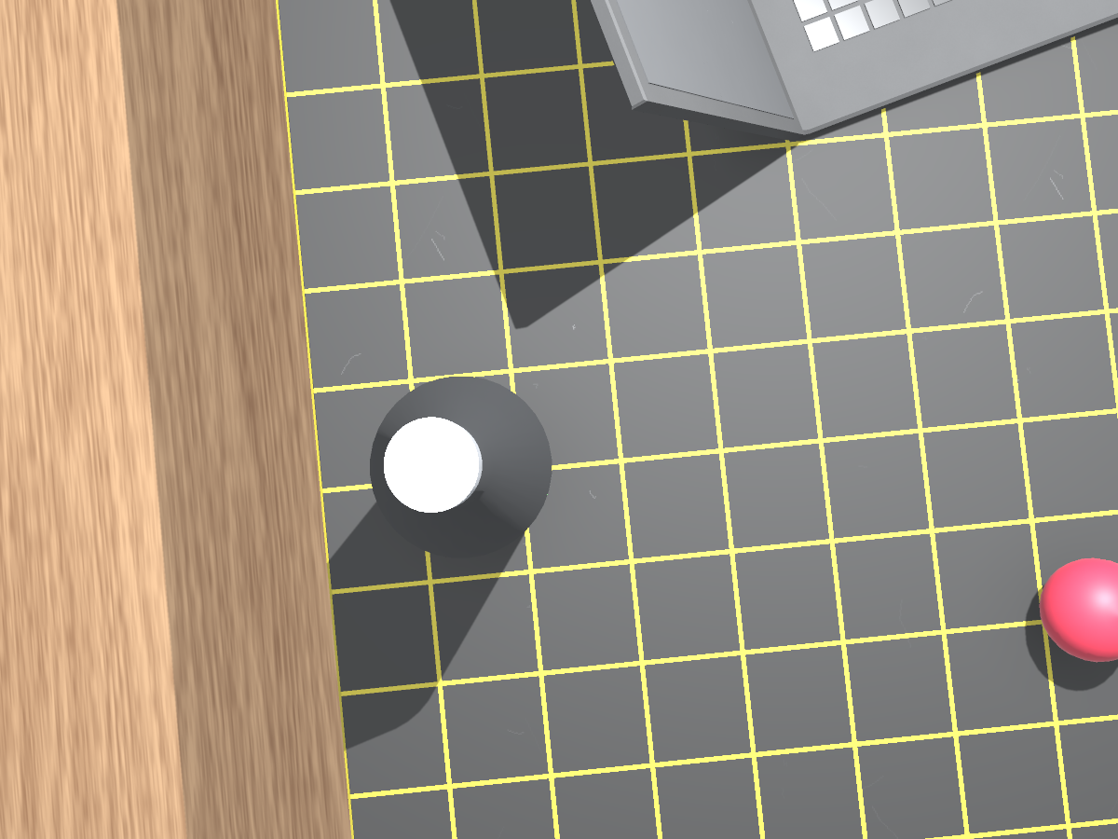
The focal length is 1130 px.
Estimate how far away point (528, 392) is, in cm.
65.7
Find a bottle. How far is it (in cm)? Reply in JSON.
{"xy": [454, 465], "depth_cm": 35.4}
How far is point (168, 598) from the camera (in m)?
1.487
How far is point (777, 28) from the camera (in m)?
0.656
